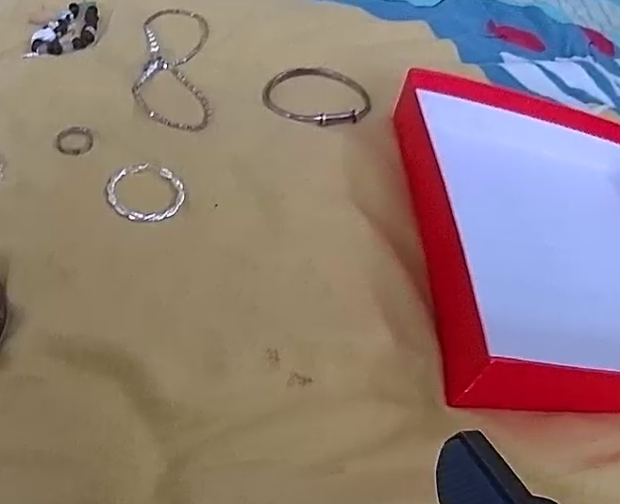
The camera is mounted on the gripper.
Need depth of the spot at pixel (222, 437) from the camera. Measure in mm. 202 mm
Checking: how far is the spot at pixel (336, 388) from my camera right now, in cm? 22.7 cm
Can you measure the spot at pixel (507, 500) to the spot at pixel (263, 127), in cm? 28.7 cm
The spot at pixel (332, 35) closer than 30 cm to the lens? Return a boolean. false
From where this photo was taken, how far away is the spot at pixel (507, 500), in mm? 83 mm
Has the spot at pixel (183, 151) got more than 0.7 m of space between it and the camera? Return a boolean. false
